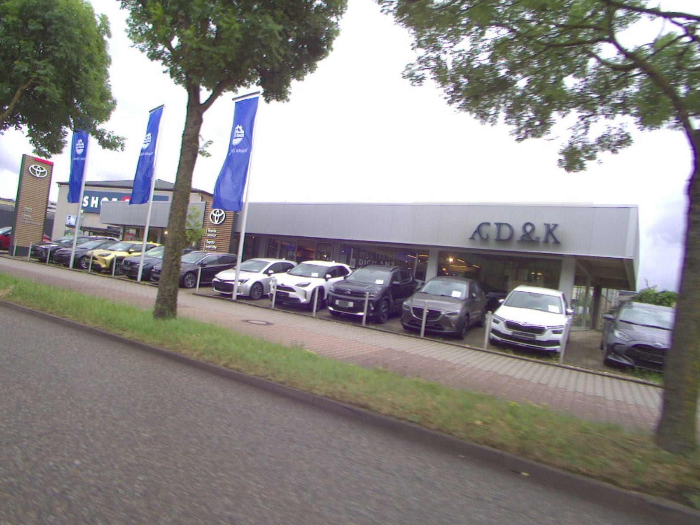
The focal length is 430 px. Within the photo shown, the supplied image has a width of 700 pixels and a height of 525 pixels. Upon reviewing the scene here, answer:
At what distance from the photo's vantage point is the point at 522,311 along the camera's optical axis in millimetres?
11160

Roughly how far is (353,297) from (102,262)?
12790 mm

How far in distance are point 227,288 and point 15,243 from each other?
14639 millimetres

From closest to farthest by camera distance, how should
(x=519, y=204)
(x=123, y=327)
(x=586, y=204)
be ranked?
(x=123, y=327), (x=586, y=204), (x=519, y=204)

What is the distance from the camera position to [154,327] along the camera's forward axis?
22.4ft

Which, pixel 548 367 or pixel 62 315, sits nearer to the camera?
pixel 62 315

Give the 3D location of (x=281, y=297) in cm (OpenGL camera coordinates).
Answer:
(-228, -112, -1422)

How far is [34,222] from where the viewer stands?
24.0 m

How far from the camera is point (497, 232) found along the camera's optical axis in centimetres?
1508

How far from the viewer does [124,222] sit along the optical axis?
2882 centimetres

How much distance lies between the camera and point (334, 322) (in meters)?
12.1

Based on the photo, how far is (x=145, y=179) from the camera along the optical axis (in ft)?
56.8

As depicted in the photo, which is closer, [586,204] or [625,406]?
[625,406]

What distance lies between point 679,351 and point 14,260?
2570 centimetres

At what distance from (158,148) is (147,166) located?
90 centimetres

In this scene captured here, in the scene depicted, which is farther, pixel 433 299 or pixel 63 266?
pixel 63 266

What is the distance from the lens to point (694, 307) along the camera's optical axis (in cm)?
400

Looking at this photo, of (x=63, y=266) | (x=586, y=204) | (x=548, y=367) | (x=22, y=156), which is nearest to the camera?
(x=548, y=367)

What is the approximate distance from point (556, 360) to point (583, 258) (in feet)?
21.4

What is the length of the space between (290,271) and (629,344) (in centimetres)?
1008

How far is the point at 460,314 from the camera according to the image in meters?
11.8

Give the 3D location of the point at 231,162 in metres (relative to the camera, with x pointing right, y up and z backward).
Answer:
(-4.20, 3.41, -15.16)

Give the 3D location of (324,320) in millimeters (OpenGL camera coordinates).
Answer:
(-752, -1609, -12461)
